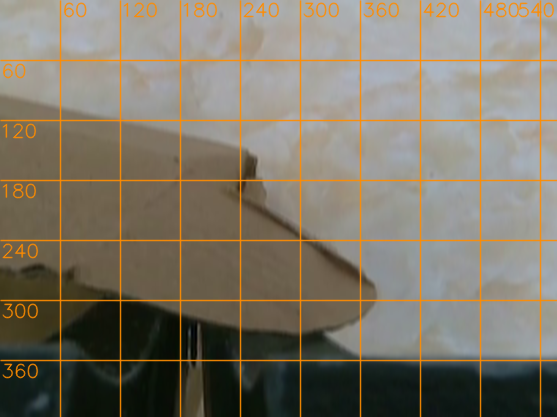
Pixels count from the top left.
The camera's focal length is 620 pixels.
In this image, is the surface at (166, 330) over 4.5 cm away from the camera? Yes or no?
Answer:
Yes
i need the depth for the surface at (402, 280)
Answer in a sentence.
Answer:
The surface at (402, 280) is at a depth of 24.1 cm.
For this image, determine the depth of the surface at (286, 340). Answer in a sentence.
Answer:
The distance from the camera to the surface at (286, 340) is 8.2 cm.
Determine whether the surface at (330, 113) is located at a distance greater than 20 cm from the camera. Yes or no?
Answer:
Yes
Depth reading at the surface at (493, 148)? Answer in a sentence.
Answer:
The estimated depth of the surface at (493, 148) from the camera is 26.0 cm.
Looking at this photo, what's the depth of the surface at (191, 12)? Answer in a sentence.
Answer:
Measured from the camera, the surface at (191, 12) is 28.3 cm away.
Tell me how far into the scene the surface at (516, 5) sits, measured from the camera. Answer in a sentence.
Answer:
The camera is separated from the surface at (516, 5) by 28.6 cm.
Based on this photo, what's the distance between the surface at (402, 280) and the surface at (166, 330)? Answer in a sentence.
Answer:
Measured point to point, the surface at (402, 280) and the surface at (166, 330) are 16.9 cm apart.
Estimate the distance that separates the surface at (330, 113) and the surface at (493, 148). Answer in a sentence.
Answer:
The surface at (493, 148) lies at a distance from the surface at (330, 113) of about 6.7 cm.
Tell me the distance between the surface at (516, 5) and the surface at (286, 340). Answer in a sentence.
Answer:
The direct distance between the surface at (516, 5) and the surface at (286, 340) works out to 25.6 cm.
